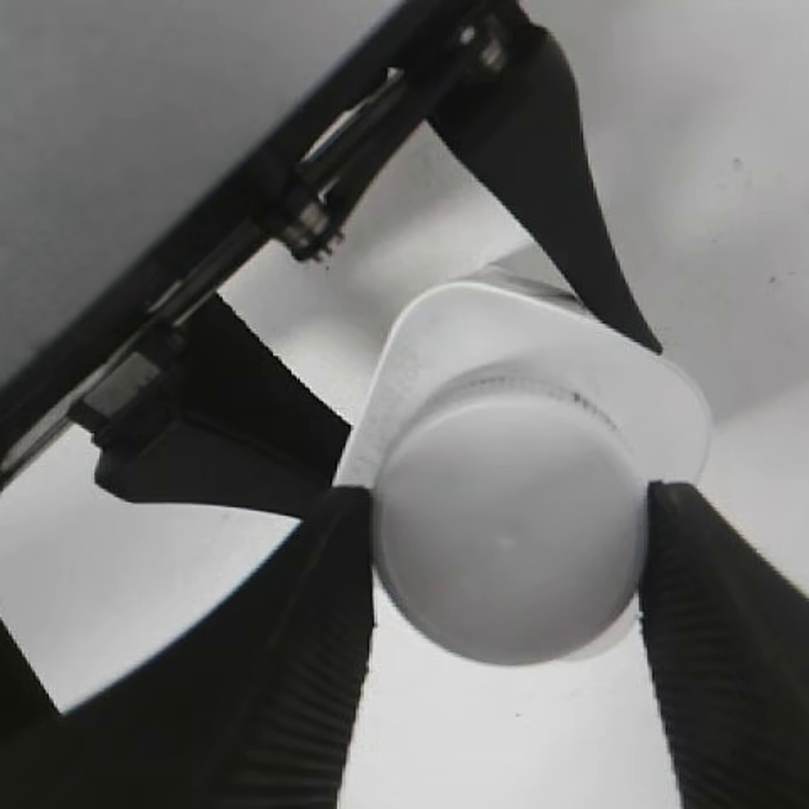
Prompt: The cap is the target. How far do I shift sideways and vertically to align (centimeters)?
Response: 0.1 cm left, 0.5 cm up

Prompt: If I'm looking through this camera, how far away is the cap (centimeters)?
Response: approximately 11.5 cm

